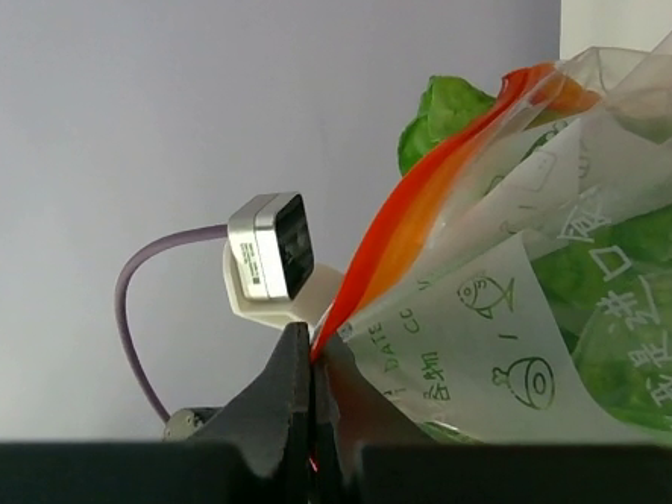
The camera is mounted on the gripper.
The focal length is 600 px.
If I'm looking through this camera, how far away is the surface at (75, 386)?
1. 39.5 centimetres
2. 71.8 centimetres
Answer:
2
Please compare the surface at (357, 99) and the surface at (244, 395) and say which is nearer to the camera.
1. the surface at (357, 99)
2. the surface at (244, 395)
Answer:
2
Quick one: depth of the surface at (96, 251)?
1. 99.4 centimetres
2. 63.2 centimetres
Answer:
2
